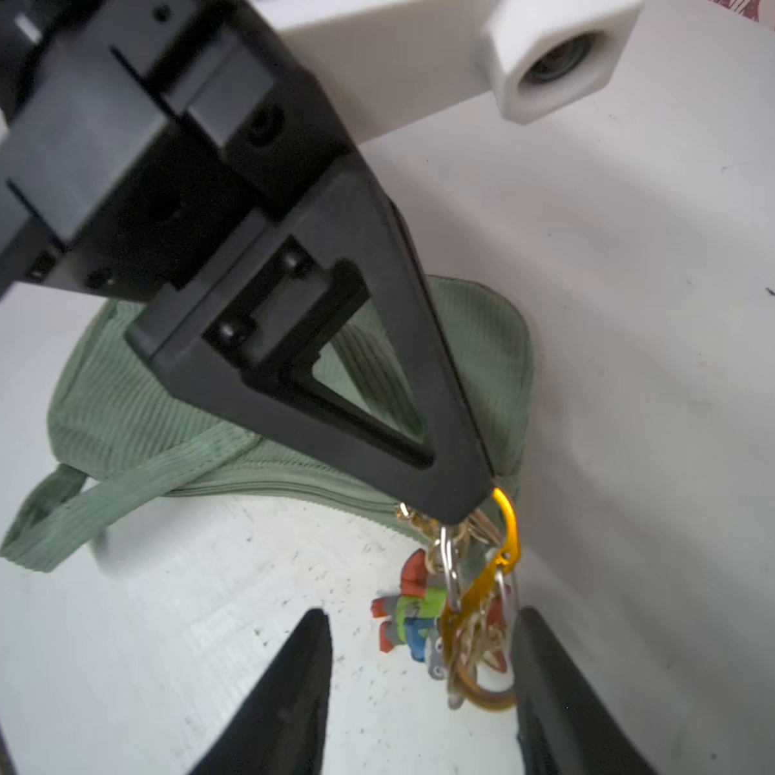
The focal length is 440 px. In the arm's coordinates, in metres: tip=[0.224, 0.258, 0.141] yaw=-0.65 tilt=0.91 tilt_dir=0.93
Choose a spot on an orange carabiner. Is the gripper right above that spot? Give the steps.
Orange carabiner: at (502, 557)
Going straight down, the gripper lands at: (423, 618)
Offset right in the picture ≈ 0.021 m
Offset up in the picture ≈ 0.016 m
Picture right, in the arm's axes = (cos(yaw), sin(yaw)) = (cos(-0.65), sin(-0.65)) = (0.796, -0.605)
Picture up, in the arm's axes = (-sin(yaw), cos(yaw)) = (0.605, 0.796)
Move = offset right × picture right + offset up × picture up = 0.021 × (0.796, -0.605) + 0.016 × (0.605, 0.796) = (0.026, 0.000) m
New position = tip + move = (0.224, 0.258) + (0.026, 0.000) = (0.250, 0.258) m
Length of the move = √(0.026² + 0.000²) = 0.026 m
Lined up (within 0.02 m)? 0.026 ≥ 0.02, so no
